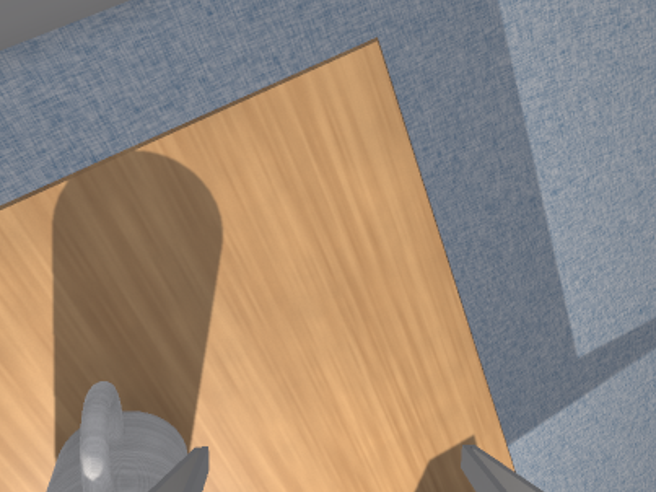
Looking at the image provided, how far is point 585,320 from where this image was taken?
1.272 meters

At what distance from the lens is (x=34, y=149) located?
0.738 metres

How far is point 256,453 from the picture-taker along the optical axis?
253 mm

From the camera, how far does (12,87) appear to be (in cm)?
71.7

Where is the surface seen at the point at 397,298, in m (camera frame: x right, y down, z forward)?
(0.042, 0.033, 0.272)

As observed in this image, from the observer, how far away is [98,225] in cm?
20.6

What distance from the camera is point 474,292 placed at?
1.119 m

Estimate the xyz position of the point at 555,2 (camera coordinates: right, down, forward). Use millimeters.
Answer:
(498, -528, 1073)

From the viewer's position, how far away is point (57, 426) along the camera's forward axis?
0.210m

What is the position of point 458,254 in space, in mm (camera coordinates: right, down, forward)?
(308, 27, 1084)

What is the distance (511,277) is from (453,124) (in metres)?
0.415

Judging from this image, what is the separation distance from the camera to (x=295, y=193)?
0.785 ft

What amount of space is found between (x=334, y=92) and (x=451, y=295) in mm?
142

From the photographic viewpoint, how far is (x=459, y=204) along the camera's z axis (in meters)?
1.064
